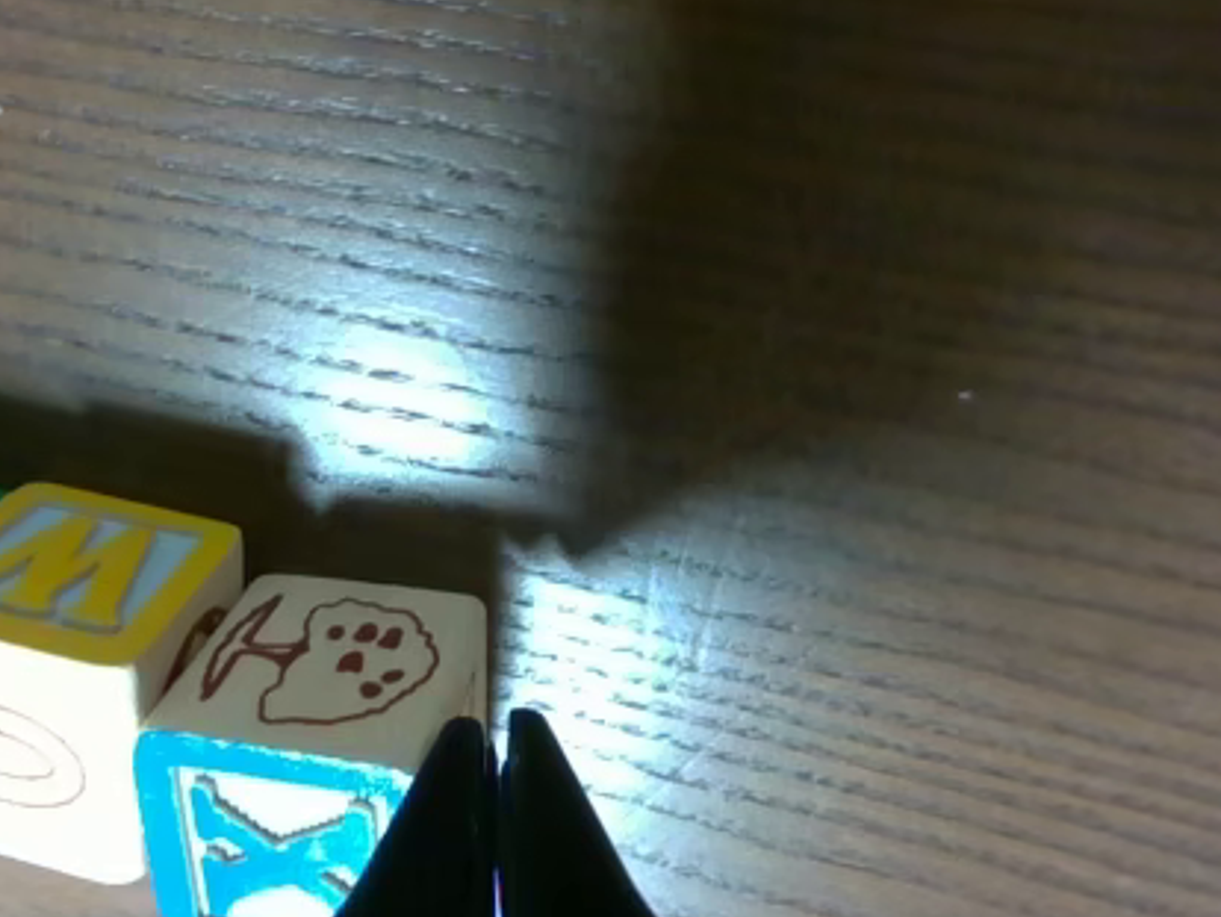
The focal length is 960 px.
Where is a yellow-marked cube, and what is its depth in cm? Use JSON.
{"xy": [4, 664], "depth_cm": 9.6}
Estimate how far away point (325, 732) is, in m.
0.094
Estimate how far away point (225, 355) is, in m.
0.109
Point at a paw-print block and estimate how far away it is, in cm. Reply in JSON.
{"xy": [331, 673], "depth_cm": 10.2}
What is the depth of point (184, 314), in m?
0.109
